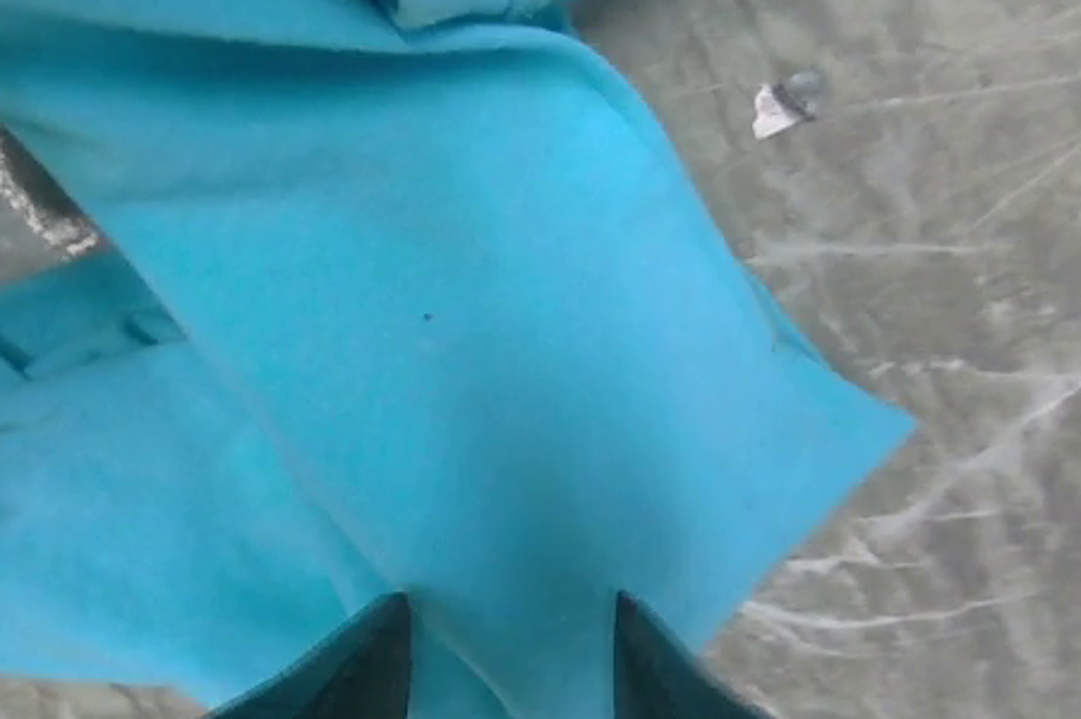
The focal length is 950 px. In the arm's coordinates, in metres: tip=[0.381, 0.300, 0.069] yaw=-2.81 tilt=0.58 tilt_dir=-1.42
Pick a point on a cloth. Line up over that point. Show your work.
Cloth: pixel (451, 351)
Going straight down, the gripper lands at: (501, 583)
Gap right in the image ≈ -0.008 m
Gap up in the image ≈ 0.040 m
Image right, in the arm's axes = (cos(yaw), sin(yaw)) = (cos(-2.81), sin(-2.81)) = (-0.946, -0.326)
Image up, in the arm's axes = (-sin(yaw), cos(yaw)) = (0.326, -0.946)
Move = gap right × image right + gap up × image up = -0.008 × (-0.946, -0.326) + 0.040 × (0.326, -0.946) = (0.021, -0.035) m
New position = tip + move = (0.381, 0.300) + (0.021, -0.035) = (0.402, 0.265) m
Distance to move = √(0.021² + (-0.035)²) = 0.041 m
Lined up before moving (within 0.02 m)? 0.041 ≥ 0.02, so no
